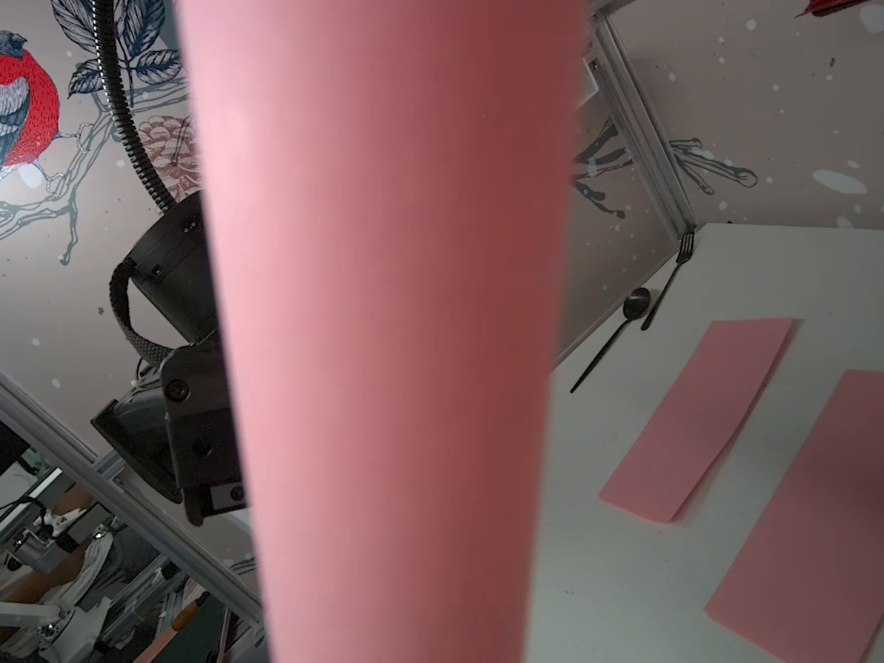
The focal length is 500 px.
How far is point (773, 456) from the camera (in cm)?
51.9
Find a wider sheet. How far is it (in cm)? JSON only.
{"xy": [850, 523], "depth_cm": 43.6}
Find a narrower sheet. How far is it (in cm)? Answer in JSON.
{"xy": [696, 415], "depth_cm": 61.3}
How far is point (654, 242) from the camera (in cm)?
96.3
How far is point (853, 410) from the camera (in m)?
0.503
